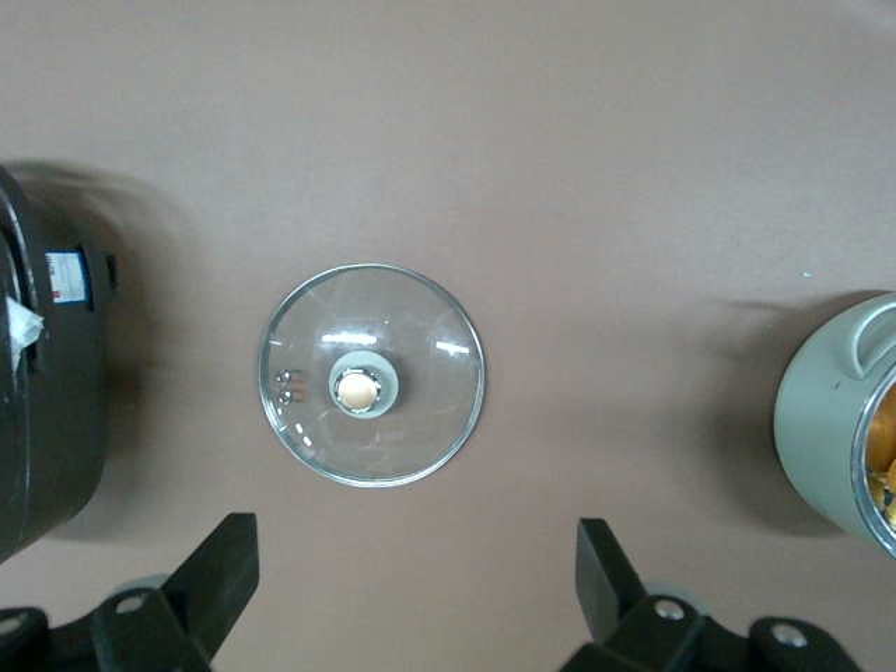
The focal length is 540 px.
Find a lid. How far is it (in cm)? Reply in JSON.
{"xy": [371, 367], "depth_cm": 53.0}
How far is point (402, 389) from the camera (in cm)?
57.5
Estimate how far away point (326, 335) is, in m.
0.570
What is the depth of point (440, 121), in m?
0.537
